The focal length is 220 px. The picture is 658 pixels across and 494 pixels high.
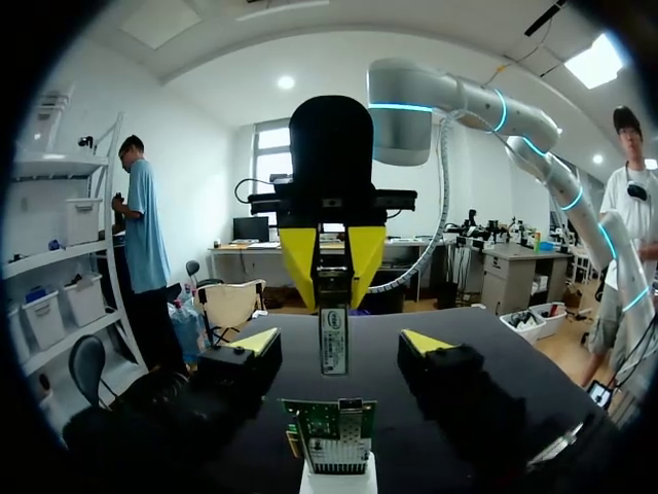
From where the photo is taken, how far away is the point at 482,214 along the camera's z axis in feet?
8.32

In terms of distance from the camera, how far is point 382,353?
397 mm

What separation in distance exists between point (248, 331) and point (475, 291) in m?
2.41

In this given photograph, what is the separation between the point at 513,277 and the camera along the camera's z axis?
1387mm

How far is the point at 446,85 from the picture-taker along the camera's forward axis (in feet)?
0.71

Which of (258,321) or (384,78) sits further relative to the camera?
(258,321)

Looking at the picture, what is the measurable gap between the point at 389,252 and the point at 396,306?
79.3cm

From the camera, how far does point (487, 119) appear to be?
0.24m

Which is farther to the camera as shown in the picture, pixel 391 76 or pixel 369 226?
pixel 391 76

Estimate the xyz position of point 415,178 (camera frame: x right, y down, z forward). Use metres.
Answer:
(1.072, -1.019, 2.757)

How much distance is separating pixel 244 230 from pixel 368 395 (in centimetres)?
310.2

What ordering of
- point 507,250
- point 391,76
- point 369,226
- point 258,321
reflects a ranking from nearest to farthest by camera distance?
point 369,226 < point 391,76 < point 258,321 < point 507,250

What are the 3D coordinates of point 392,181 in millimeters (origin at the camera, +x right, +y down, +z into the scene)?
(732, -960, 2794)

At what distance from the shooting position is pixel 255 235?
2.94 meters

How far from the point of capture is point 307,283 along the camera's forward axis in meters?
0.13

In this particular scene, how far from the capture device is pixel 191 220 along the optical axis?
2.12 meters

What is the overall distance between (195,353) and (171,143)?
210.4 cm

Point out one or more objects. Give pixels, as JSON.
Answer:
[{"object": "optical module", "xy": [333, 350]}]
